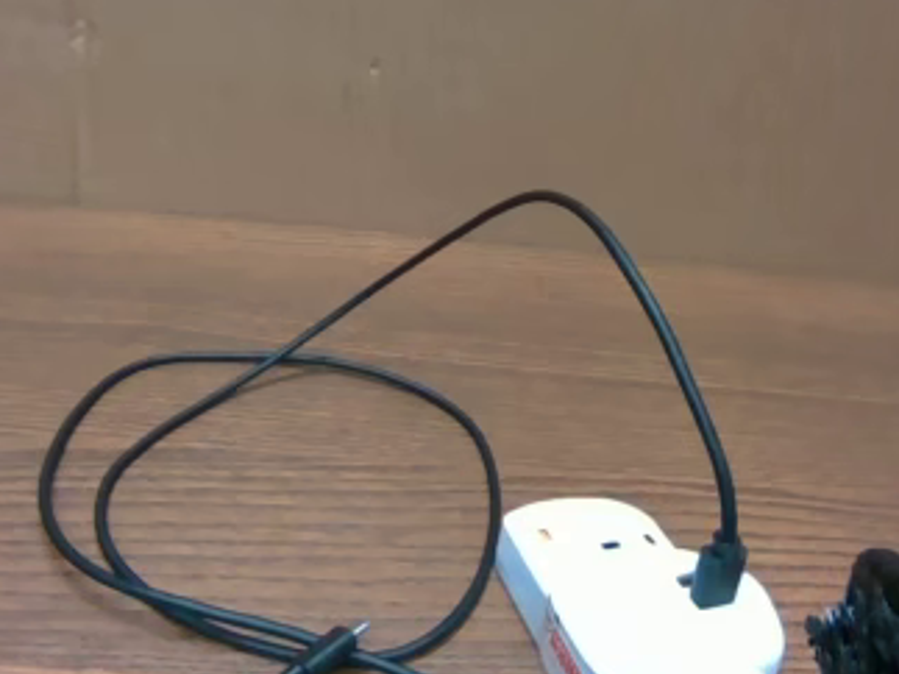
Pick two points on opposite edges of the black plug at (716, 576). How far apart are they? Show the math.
True span: about 2.2 cm
Opposite edges: (708, 608), (728, 538)
Apparent span = sqrt((728 - 708)^2 + (608 - 538)^2) = 73 px
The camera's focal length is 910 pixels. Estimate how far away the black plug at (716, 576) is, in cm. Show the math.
Depth = focal length * true span / apparent span = 910 * 2.2 / 73 = 27.4 cm
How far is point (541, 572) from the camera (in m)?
0.319
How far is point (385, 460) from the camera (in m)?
0.404
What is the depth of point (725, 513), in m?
0.262
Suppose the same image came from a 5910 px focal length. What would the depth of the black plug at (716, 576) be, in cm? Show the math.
Depth = focal length * true span / apparent span = 5910 * 2.2 / 73 = 178.1 cm
